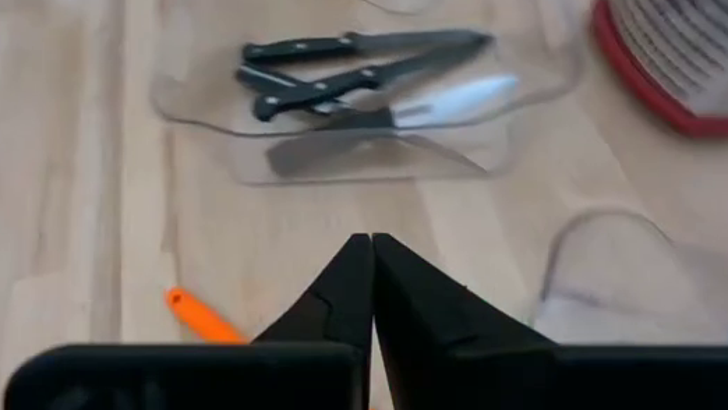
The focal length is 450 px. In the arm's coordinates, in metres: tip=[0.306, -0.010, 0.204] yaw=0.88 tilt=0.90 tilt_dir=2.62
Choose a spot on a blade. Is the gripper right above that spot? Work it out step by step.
Blade: at (448, 108)
Where the gripper would land: (410, 366)
Gap right in the image ≈ 0.044 m
Gap up in the image ≈ 0.167 m
Image right, in the arm's axes = (cos(yaw), sin(yaw)) = (cos(0.88), sin(0.88)) = (0.637, 0.771)
Image up, in the arm's axes = (-sin(yaw), cos(yaw)) = (-0.771, 0.637)
Move = gap right * image right + gap up * image up = 0.044 * (0.637, 0.771) + 0.167 * (-0.771, 0.637) = (-0.101, 0.140) m
Target = tip + move = (0.306, -0.010) + (-0.101, 0.140) = (0.205, 0.130) m
Length of the move = sqrt((-0.101)^2 + 0.140^2) = 0.173 m
Lined up (within 0.02 m)? 0.173 >= 0.02, so no
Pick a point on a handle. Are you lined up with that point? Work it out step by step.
Handle: at (324, 48)
Where the gripper would land: (410, 366)
Gap right in the image ≈ -0.051 m
Gap up in the image ≈ 0.258 m
Image right, in the arm's axes = (cos(yaw), sin(yaw)) = (cos(0.88), sin(0.88)) = (0.637, 0.771)
Image up, in the arm's axes = (-sin(yaw), cos(yaw)) = (-0.771, 0.637)
Move = gap right * image right + gap up * image up = -0.051 * (0.637, 0.771) + 0.258 * (-0.771, 0.637) = (-0.231, 0.125) m
Target = tip + move = (0.306, -0.010) + (-0.231, 0.125) = (0.075, 0.115) m
Length of the move = sqrt((-0.231)^2 + 0.125^2) = 0.263 m
Lined up (within 0.02 m)? 0.263 >= 0.02, so no
